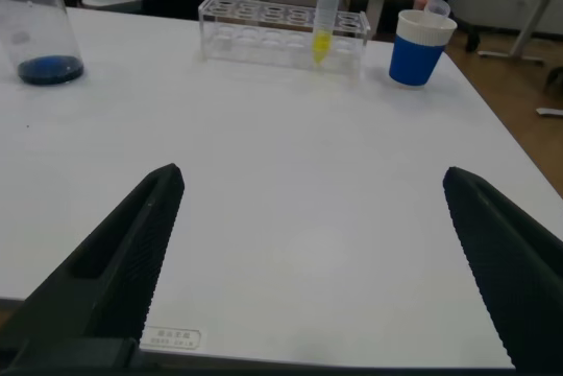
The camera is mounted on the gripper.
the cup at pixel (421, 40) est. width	6.3 centimetres.
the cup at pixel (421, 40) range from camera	44.2 centimetres.
